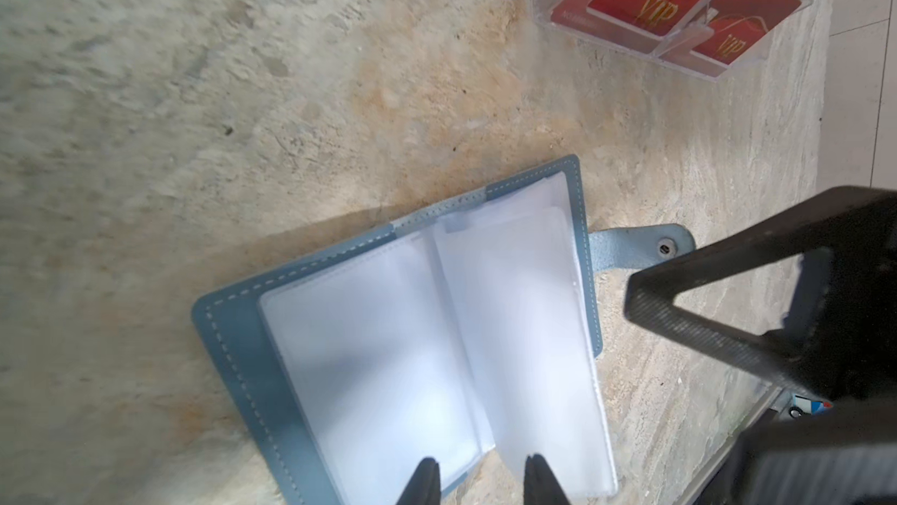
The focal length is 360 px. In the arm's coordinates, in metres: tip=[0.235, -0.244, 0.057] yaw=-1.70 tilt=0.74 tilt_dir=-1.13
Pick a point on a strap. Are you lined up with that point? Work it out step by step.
Strap: pixel (641, 247)
Spot straight below the gripper: (394, 407)
Gap right in the image ≈ 0.122 m
Gap up in the image ≈ 0.051 m
Image right, in the arm's axes = (cos(yaw), sin(yaw)) = (cos(-1.70), sin(-1.70)) = (-0.129, -0.992)
Image up, in the arm's axes = (-sin(yaw), cos(yaw)) = (0.992, -0.129)
Move = gap right · image right + gap up · image up = 0.122 · (-0.129, -0.992) + 0.051 · (0.992, -0.129) = (0.035, -0.128) m
Goal = tip + move = (0.235, -0.244) + (0.035, -0.128) = (0.270, -0.372) m
Distance to move = √(0.035² + (-0.128)²) = 0.133 m
Lined up (within 0.02 m)? 0.133 ≥ 0.02, so no
